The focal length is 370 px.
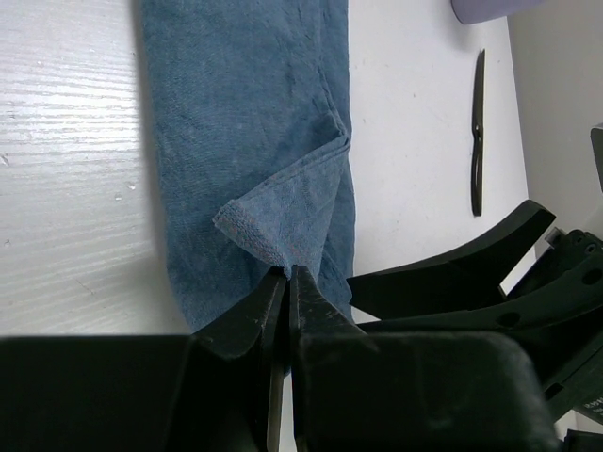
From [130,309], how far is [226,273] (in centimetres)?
5.0

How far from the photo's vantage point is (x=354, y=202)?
0.866 feet

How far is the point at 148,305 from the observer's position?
0.611 ft

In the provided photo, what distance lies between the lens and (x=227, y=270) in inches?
7.90

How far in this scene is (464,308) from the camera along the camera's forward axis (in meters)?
0.217

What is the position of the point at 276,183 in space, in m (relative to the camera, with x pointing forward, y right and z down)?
(0.199, -0.015, -0.026)

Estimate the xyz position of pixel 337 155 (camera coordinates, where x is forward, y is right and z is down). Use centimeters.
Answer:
(23.9, 2.2, -4.9)

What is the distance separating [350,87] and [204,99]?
5.43 inches

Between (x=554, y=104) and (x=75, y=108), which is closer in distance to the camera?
(x=75, y=108)

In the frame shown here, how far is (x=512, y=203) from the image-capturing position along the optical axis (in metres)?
0.511

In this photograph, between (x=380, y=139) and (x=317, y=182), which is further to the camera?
(x=380, y=139)

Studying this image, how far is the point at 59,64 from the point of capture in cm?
16.3

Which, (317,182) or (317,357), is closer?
(317,357)

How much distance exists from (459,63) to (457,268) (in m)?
0.318

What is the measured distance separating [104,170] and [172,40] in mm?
79

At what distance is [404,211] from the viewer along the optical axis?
0.338 meters

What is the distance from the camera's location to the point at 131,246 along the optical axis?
0.594 feet

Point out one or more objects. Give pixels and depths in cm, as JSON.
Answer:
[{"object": "cloth", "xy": [245, 132], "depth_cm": 21.4}, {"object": "knife", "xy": [478, 132], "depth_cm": 43.9}]
